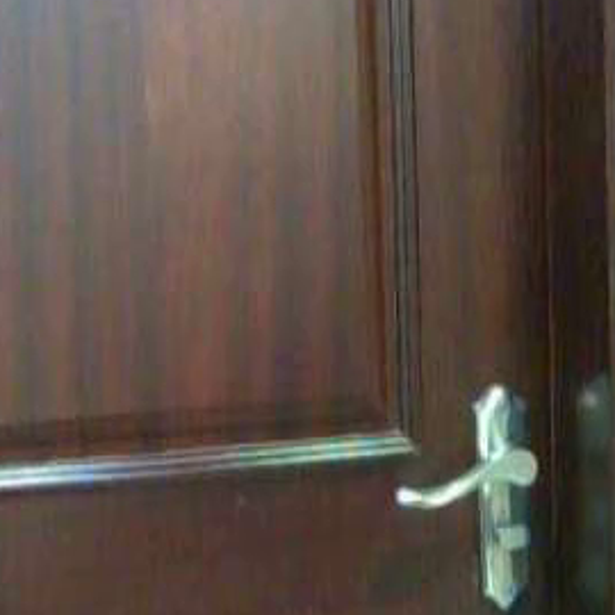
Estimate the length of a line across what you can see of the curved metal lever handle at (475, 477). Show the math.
Actual span ≈ 11.5 cm
Opposite edges: (396, 498), (535, 463)
Apparent span = √((535 − 396)² + (498 − 463)²) = 143 px
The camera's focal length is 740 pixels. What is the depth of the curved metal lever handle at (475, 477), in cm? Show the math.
Distance = focal length × actual span / apparent span = 740 × 11.5 / 143 = 59.5 cm
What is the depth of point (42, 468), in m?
0.64
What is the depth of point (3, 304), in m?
0.64
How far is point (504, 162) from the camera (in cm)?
63.2
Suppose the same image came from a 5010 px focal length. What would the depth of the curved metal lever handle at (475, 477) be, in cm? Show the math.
Distance = focal length × actual span / apparent span = 5010 × 11.5 / 143 = 402.9 cm
